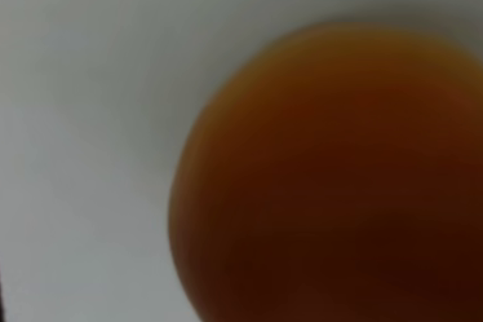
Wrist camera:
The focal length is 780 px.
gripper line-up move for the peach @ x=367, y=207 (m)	right by 0.014, then up by 0.002
